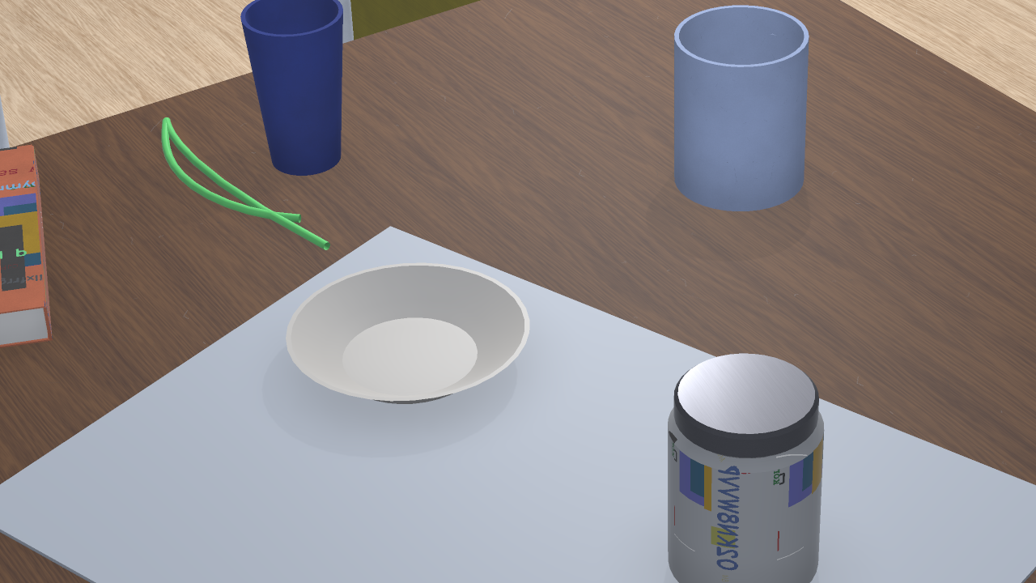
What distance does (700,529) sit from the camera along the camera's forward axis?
1177 mm

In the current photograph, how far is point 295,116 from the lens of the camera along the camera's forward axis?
1.558m

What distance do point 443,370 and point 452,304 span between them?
0.061 meters

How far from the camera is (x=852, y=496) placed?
4.182 feet

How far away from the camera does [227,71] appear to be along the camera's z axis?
9.998ft

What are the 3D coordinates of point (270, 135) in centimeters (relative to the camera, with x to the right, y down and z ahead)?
(-16.7, -10.5, 158.0)

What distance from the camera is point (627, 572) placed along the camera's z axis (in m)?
1.229

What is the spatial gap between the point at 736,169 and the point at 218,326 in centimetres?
34.8

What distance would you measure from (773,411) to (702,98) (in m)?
0.386

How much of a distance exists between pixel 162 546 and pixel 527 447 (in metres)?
0.212

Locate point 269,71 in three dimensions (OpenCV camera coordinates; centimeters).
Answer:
(-16.3, -14.4, 154.1)

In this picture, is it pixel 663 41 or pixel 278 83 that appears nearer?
pixel 278 83

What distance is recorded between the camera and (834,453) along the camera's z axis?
51.48 inches

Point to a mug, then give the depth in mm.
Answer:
[740, 107], 1487 mm

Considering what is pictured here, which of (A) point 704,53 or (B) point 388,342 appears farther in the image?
(A) point 704,53

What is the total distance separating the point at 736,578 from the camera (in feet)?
3.883

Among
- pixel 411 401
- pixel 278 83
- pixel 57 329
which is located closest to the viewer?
pixel 411 401

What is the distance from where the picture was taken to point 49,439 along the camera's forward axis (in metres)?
1.350
